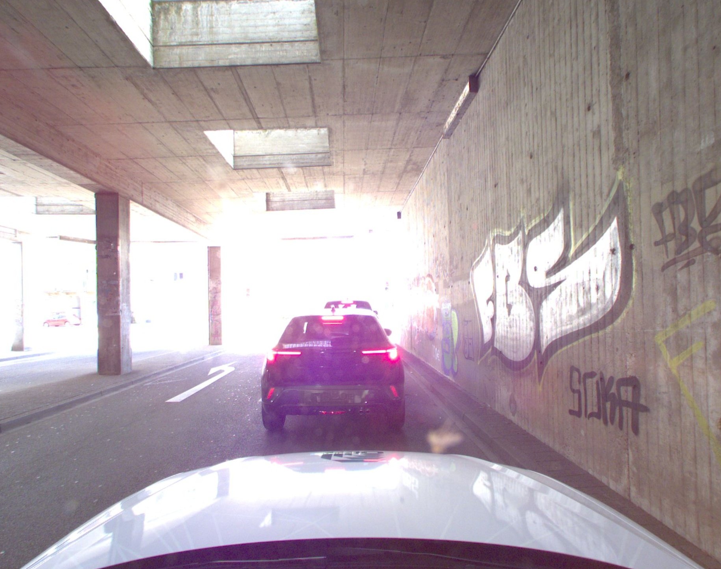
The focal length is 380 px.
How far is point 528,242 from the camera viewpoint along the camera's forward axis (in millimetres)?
4344

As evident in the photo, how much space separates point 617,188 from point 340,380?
3100 mm

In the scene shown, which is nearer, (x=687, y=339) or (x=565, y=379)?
(x=687, y=339)

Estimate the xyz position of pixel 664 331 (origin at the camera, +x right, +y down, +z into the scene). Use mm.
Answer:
(1960, 302, 2525)

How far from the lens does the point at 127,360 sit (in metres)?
8.52

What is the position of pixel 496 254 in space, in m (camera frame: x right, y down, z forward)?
(1.81, -0.39, 5.21)

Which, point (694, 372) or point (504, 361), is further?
point (504, 361)

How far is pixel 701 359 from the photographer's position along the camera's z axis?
7.44ft

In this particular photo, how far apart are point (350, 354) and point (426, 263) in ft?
18.5

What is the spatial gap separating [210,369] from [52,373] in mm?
3953

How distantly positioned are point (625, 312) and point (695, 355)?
2.03 ft

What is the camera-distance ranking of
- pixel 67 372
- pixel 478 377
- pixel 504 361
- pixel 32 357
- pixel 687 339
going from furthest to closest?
pixel 32 357 → pixel 67 372 → pixel 478 377 → pixel 504 361 → pixel 687 339

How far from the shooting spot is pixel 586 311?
3310mm

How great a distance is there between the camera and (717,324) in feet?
7.12

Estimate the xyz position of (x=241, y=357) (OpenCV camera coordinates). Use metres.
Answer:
(-3.83, 2.31, 11.93)

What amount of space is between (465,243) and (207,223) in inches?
424

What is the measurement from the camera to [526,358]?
4.37 metres

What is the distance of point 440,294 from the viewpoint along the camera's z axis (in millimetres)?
8224

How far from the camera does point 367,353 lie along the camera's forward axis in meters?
4.43

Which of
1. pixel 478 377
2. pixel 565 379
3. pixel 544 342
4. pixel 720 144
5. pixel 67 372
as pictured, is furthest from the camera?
pixel 67 372

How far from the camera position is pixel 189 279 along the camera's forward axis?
155 ft

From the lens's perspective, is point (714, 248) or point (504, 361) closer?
point (714, 248)

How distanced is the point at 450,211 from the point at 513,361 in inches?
140
